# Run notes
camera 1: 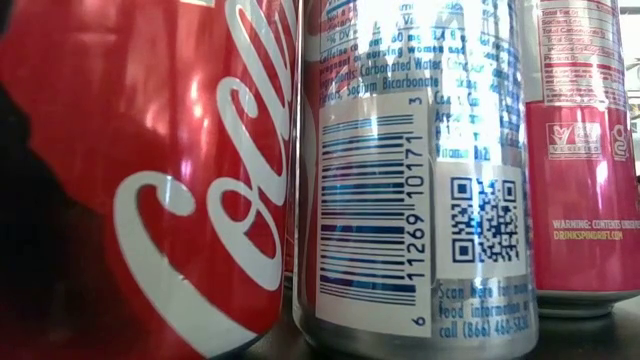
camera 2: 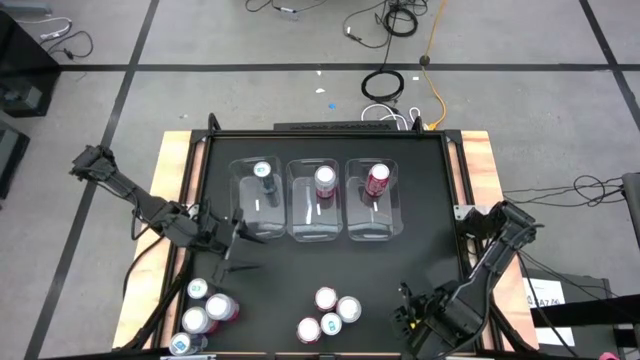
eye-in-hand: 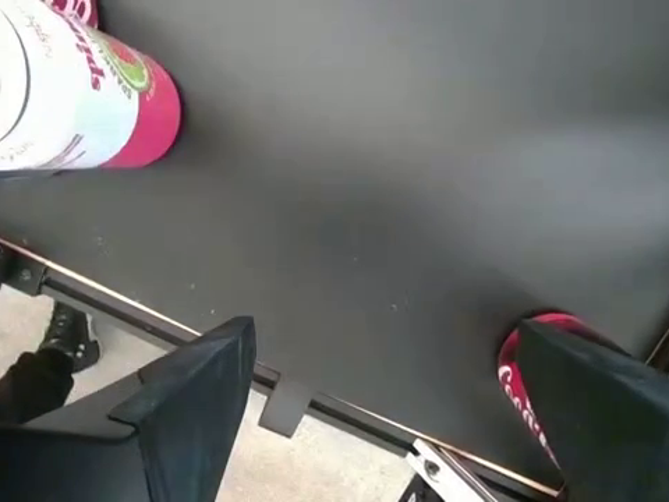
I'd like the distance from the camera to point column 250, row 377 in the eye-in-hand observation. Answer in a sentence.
Relative to the camera, point column 250, row 377 in the eye-in-hand observation sits at a depth of 10.1 centimetres.

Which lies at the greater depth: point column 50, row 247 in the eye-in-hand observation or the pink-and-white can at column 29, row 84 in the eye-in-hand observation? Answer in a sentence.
Between point column 50, row 247 in the eye-in-hand observation and the pink-and-white can at column 29, row 84 in the eye-in-hand observation, the more distant from the lens is point column 50, row 247 in the eye-in-hand observation.

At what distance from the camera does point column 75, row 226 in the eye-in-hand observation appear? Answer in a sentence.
The camera is separated from point column 75, row 226 in the eye-in-hand observation by 28.4 centimetres.

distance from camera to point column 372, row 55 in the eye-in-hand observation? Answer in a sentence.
The camera sees point column 372, row 55 in the eye-in-hand observation at a depth of 25.6 centimetres.

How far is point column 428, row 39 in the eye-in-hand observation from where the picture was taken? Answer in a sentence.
The estimated depth of point column 428, row 39 in the eye-in-hand observation from the camera is 25.3 centimetres.

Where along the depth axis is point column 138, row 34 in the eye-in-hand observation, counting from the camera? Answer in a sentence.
The distance from the camera to point column 138, row 34 in the eye-in-hand observation is 26.0 centimetres.

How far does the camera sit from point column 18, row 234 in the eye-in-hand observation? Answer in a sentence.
The distance between the camera and point column 18, row 234 in the eye-in-hand observation comes out to 28.6 centimetres.

